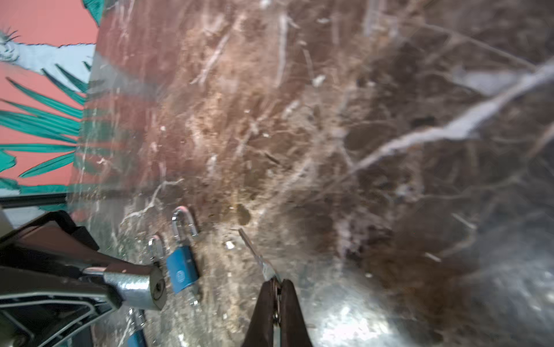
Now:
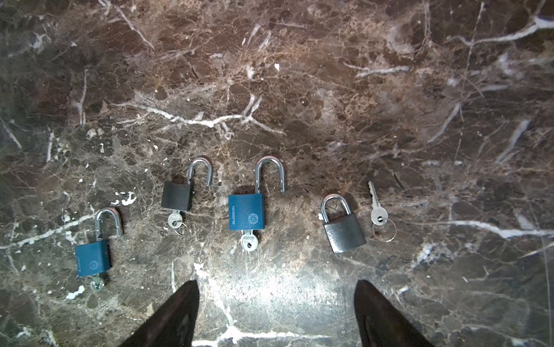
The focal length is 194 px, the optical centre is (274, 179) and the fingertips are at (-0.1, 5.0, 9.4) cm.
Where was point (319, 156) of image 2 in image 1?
[206, 181]
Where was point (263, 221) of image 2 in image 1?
[193, 274]
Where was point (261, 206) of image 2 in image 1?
[184, 259]
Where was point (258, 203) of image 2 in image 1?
[179, 258]
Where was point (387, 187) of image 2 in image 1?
[265, 172]
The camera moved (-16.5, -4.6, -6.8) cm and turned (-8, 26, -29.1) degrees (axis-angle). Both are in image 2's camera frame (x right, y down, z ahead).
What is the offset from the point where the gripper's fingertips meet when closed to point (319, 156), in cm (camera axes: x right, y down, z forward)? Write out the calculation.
Same point in image 1: (206, 181)
Lens distortion: small
Without the rotation = (206, 181) rotated by (8, -26, 29.1) degrees = (99, 78)
Parallax in x = 99 - 319 = -220 px
Pixels from centre = 99 - 274 = -175 px
Depth = (focal length * move right - pixels from centre * move ahead) / parallax = (194 * (-16.5) - (-175) * (-6.8)) / (-220) = (-3201 - 1190) / (-220) = -4391 / (-220) = 20.0 cm
Right of the camera = (x - centre x) * depth / focal length = (319 - 274) * 20.0 / 194 = 4.6 cm
Down from the camera = (y - centre y) * depth / focal length = (156 - 179) * 20.0 / 194 = -2.4 cm
Offset = (right, down, depth) - fingertips = (4.6, -2.4, 20.0) - (-0.1, 5.0, 9.4) = (4.7, -7.4, 10.6) cm
Between the fingers? no
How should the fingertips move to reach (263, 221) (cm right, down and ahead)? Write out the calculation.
Same point in image 1: (193, 274)
Lens distortion: small
Without the rotation = (193, 274) rotated by (8, -26, 29.1) degrees = (14, 180)
Parallax in x = 14 - 263 = -249 px
Pixels from centre = 14 - 274 = -260 px
Depth = (focal length * move right - pixels from centre * move ahead) / parallax = (194 * (-16.5) - (-260) * (-6.8)) / (-249) = (-3201 - 1768) / (-249) = -4969 / (-249) = 20.0 cm
Right of the camera ~ -1.2 cm
Down from the camera ~ 4.0 cm
Offset = (right, down, depth) - fingertips = (-1.2, 4.0, 20.0) - (-0.1, 5.0, 9.4) = (-1.1, -1.0, 10.6) cm
Between the fingers? no
